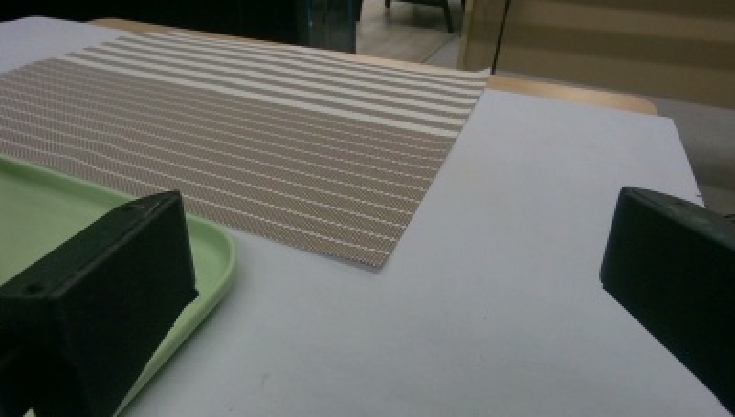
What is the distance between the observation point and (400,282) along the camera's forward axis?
0.653ft

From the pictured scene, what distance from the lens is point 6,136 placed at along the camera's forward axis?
310 millimetres

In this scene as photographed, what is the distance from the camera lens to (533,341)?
17.3 cm

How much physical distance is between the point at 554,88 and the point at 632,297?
0.410 metres

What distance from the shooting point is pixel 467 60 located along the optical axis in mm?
1478

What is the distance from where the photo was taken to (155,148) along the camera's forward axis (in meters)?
0.298

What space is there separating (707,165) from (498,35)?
105.3cm

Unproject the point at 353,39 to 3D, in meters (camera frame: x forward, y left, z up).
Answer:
(2.111, 0.073, 0.859)

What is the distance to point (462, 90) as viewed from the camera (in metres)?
0.391

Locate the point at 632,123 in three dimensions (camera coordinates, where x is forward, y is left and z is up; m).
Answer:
(0.341, -0.218, 0.070)

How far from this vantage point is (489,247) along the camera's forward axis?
21.8cm

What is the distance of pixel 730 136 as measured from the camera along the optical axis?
6.135 feet

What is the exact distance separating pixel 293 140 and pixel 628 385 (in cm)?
24.8

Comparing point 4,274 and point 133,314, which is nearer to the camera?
point 133,314

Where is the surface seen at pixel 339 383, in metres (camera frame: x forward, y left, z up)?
(0.157, 0.011, -0.067)

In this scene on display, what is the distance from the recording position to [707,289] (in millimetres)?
70

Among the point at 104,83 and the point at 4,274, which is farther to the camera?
the point at 104,83

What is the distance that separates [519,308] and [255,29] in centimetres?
149.2

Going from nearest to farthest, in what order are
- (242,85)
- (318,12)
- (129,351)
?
1. (129,351)
2. (242,85)
3. (318,12)

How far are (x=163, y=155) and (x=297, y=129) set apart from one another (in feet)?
0.321

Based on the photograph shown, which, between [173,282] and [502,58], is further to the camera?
[502,58]

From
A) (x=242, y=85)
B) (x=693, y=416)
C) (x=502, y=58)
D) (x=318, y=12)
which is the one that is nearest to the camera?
(x=693, y=416)

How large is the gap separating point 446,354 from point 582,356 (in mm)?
55
